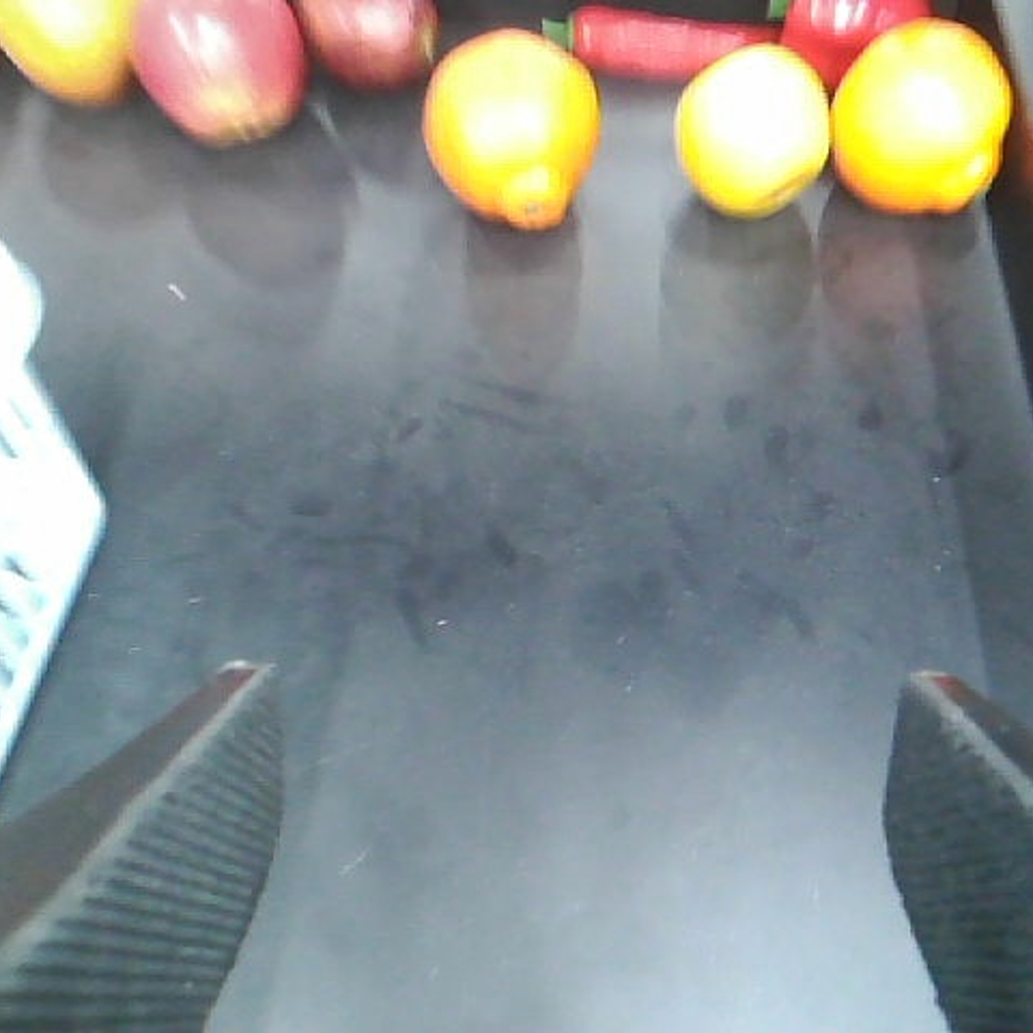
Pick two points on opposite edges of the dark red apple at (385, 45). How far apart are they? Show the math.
Actual size ≈ 7.4 cm
Opposite edges: (310, 45), (435, 45)
Size in the image = 435 − 310 = 125 px
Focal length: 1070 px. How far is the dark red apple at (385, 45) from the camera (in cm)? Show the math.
Distance from the camera = focal length × actual size / size in the image = 1070 × 7.4 / 125 = 63.3 cm
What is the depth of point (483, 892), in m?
0.398
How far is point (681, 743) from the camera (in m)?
0.433
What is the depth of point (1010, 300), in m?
0.575
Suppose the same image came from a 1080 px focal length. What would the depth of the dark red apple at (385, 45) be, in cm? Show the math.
Distance from the camera = focal length × actual size / size in the image = 1080 × 7.4 / 125 = 63.9 cm
